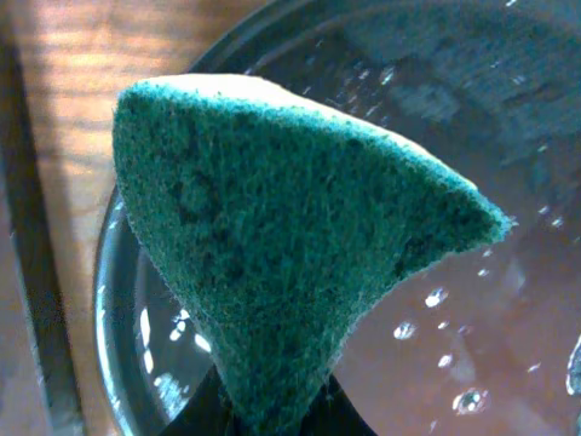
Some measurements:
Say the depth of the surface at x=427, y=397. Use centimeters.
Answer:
23.8 centimeters
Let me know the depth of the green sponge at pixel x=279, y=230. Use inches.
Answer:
2.4 inches
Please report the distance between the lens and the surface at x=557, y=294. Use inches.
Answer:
9.2 inches
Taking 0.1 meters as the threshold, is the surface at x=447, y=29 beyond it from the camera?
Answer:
Yes
